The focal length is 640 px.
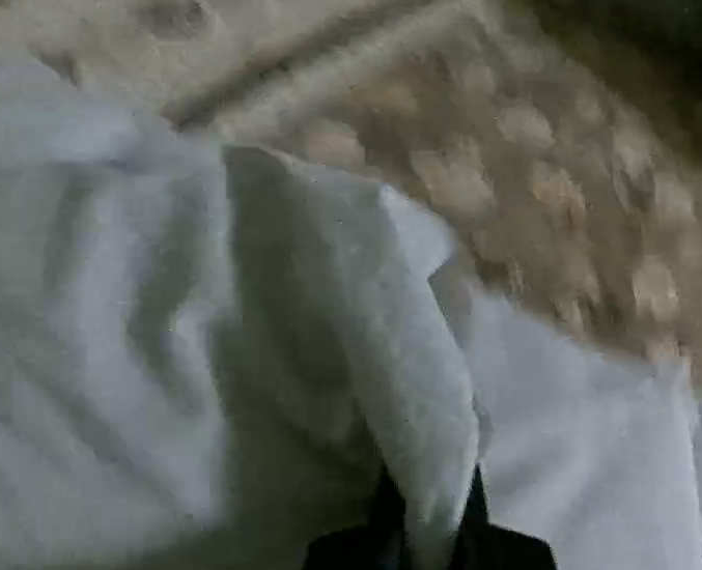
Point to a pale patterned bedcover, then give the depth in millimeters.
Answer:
[582,195], 402 millimeters

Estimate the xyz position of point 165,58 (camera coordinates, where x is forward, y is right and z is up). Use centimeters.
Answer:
(36.1, -11.5, 13.7)

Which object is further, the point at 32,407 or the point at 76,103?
the point at 76,103

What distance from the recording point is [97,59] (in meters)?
0.344

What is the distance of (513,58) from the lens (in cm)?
49.2

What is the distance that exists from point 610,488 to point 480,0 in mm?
471

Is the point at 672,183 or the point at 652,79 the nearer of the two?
the point at 672,183

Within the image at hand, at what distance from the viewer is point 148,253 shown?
18.2 cm

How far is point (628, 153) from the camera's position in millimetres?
457

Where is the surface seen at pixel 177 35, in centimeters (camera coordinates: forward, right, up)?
(37.6, -11.2, 15.8)

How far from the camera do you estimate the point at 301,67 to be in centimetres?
39.3

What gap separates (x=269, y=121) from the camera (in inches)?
14.00

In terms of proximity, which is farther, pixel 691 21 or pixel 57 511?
pixel 691 21

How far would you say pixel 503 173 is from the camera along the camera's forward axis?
0.389 metres

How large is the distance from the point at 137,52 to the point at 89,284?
235 millimetres

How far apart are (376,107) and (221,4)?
13.7 centimetres

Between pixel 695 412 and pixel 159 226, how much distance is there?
0.249 meters

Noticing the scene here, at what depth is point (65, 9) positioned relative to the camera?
0.361 m
